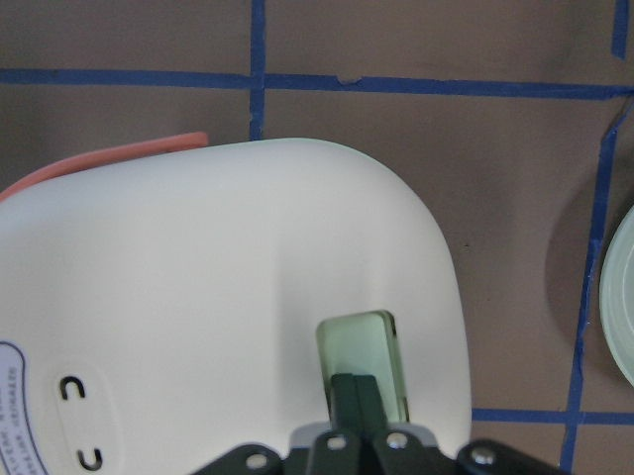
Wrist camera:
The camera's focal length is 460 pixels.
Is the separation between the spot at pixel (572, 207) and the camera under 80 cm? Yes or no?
Yes
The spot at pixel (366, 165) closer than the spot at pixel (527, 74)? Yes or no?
Yes
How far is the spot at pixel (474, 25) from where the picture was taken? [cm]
Approximately 31.0 cm.
